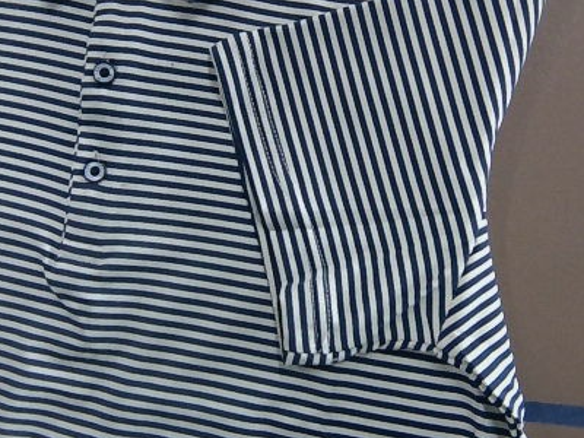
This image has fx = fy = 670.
In camera coordinates, the spot at pixel x=149, y=435 has a depth of 13.2 in.
Judging by eye, the spot at pixel x=281, y=27 is 13.0 in from the camera.
The direct distance between the spot at pixel x=524, y=243 and the spot at pixel x=149, y=435 works out to 8.1 in.
The real-world distance between the spot at pixel x=45, y=91 and the spot at pixel x=51, y=396 is approximately 6.1 in.
